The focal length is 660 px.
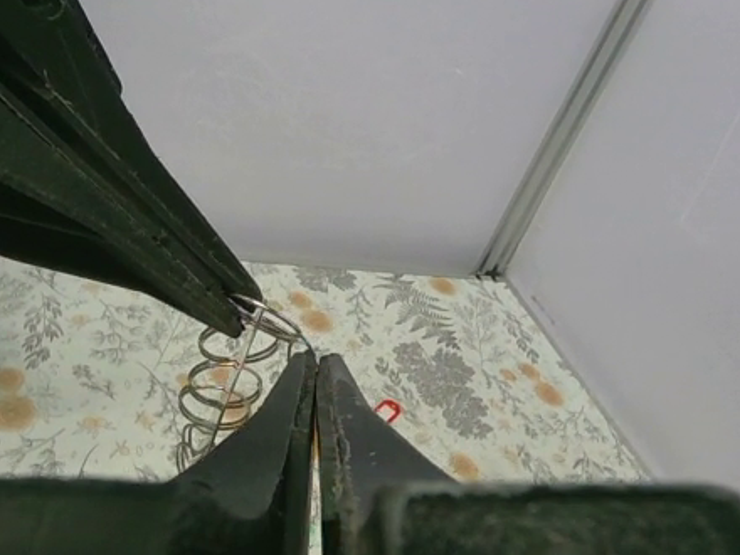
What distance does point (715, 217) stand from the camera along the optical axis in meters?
0.75

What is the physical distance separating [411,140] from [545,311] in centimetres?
32.2

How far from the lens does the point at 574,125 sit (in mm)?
939

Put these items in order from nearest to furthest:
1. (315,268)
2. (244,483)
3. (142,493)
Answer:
(142,493) → (244,483) → (315,268)

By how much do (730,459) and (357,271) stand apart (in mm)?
486

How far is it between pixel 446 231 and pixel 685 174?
13.45 inches

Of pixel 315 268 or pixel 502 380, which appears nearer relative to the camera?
pixel 502 380

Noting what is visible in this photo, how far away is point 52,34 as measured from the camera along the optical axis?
0.13 metres

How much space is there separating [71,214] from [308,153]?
0.74 meters

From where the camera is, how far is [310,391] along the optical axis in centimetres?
11.9

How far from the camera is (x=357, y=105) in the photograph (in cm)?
83.5

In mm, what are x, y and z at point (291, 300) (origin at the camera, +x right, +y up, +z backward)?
(-97, -28, -808)

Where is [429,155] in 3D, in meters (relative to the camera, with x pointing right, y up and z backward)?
(0.081, 0.168, -0.920)

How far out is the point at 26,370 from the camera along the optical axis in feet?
1.92

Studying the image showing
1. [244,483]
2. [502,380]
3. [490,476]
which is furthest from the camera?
[502,380]

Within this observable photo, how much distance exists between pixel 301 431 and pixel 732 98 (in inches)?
31.18

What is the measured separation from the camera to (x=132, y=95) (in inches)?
28.79

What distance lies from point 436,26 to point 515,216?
0.33 m

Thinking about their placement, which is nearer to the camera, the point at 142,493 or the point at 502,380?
the point at 142,493

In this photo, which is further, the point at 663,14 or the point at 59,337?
the point at 663,14

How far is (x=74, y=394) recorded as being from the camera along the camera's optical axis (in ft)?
1.91

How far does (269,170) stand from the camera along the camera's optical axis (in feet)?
2.79

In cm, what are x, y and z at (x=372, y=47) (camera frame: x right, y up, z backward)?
(0.2, 27.6, -79.5)
